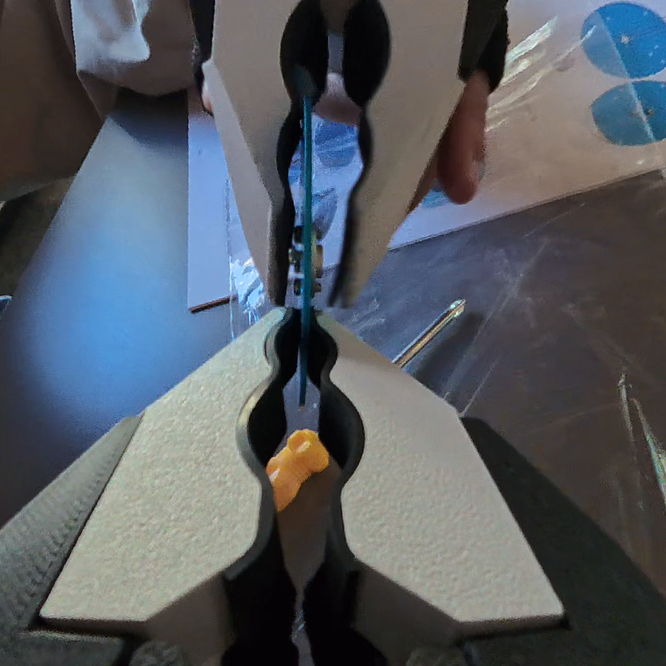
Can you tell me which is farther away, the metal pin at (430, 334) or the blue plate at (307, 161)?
metal pin

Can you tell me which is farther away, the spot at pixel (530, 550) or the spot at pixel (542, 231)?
spot at pixel (542, 231)

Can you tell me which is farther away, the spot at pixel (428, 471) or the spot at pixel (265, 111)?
spot at pixel (265, 111)

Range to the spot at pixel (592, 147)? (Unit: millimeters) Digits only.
226

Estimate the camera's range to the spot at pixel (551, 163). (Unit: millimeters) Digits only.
228

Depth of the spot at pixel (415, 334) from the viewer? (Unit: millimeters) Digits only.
205

